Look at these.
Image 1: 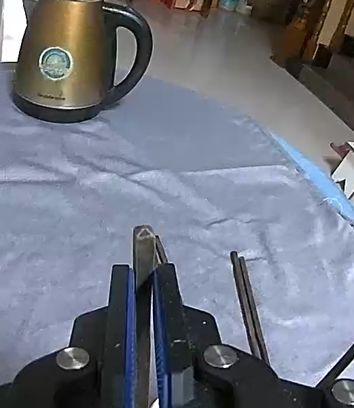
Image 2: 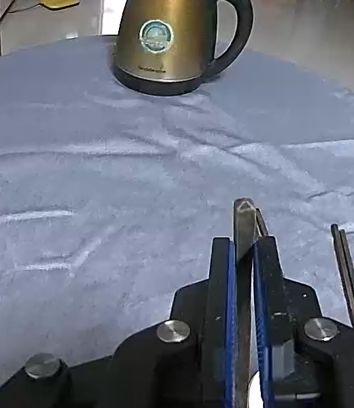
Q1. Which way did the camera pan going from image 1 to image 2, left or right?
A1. left

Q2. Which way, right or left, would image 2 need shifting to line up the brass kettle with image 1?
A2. left

